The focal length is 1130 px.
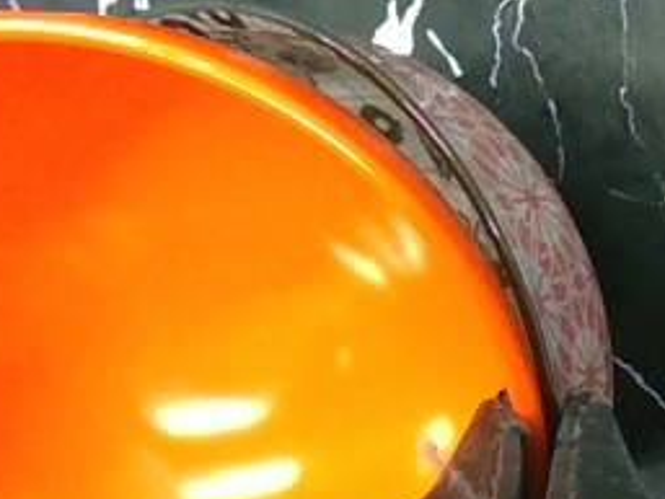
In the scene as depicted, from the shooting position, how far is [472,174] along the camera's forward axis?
0.145 metres

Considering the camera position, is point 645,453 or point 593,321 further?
point 645,453

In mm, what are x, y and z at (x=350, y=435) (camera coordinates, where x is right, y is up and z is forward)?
(3, -31, 190)

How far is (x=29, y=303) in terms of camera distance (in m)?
0.190

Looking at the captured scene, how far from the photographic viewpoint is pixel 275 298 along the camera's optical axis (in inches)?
7.53

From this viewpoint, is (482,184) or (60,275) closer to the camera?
(482,184)

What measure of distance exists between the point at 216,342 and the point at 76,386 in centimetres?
2.3

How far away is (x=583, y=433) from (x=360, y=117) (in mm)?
43

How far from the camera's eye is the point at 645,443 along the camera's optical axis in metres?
0.211

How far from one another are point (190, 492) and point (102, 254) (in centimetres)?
4.2

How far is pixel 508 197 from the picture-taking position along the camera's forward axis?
0.150m

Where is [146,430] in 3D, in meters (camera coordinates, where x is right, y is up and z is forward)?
(-0.030, -0.030, 0.197)

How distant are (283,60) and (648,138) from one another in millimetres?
89

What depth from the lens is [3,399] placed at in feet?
0.628

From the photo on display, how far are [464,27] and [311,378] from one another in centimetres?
7.9

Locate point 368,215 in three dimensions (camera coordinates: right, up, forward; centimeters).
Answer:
(0.6, 0.5, 17.7)

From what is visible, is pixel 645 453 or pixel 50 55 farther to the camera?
pixel 645 453

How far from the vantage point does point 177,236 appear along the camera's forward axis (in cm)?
18.8

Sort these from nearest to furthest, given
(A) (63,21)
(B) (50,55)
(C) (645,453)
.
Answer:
(A) (63,21) → (B) (50,55) → (C) (645,453)

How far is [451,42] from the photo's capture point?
0.226 meters

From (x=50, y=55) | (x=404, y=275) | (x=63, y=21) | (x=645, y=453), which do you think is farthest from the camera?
(x=645, y=453)

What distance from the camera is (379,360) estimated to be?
18.6cm
